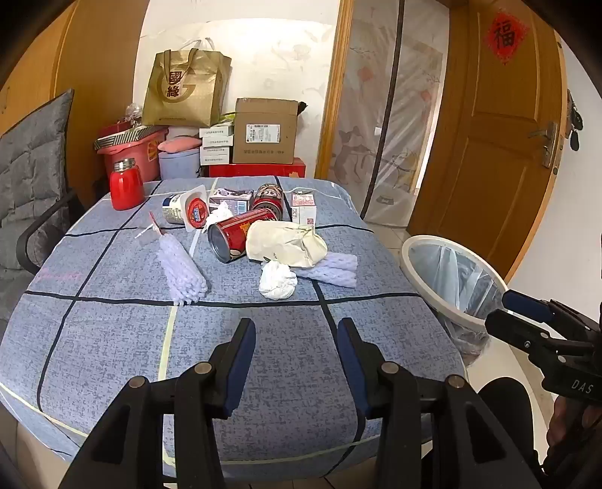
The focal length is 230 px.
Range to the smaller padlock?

I'd need a view that shows the smaller padlock, and this one doesn't.

Locate a pink tub and estimate the distance from the camera (metres).

(132, 150), 0.600 m

Where in the image do you see a red can, and how far from the camera (in metres)?

(240, 234), 0.269 m

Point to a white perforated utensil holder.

I can't spot any white perforated utensil holder.

